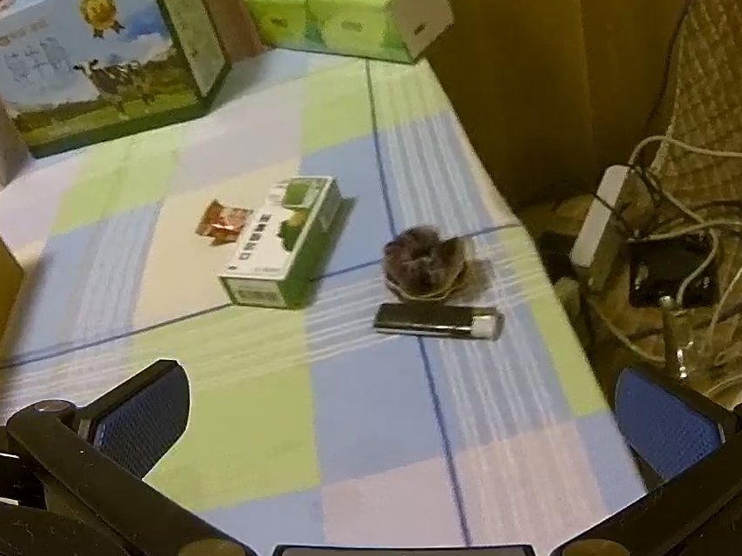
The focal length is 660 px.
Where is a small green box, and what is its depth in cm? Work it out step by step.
Location: (280, 250)
Edges: (245, 224), (326, 258)
Size in pixels = √((326 - 245)² + (258 - 224)²) = 88 px
Physical size ≈ 6.8 cm
Distance = focal length × physical size / size in pixels = 660 × 6.8 / 88 = 51.0 cm
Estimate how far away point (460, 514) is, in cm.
31.8
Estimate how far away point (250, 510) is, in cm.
34.7
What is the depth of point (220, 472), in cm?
37.2
